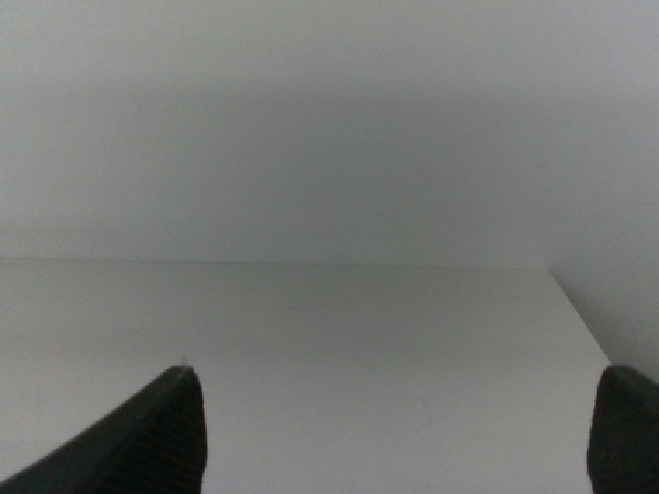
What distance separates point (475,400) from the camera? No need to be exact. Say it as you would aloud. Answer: Forty-six centimetres.
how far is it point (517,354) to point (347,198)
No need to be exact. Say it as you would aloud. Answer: Twenty-three centimetres.
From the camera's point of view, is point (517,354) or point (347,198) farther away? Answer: Point (347,198).
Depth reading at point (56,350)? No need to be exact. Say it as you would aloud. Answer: Fifty-one centimetres.
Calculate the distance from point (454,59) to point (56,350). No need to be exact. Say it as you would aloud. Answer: Forty-two centimetres.
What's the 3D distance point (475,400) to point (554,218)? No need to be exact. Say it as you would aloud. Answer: Twenty-six centimetres.
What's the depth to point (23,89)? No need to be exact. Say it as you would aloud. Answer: Sixty-two centimetres.
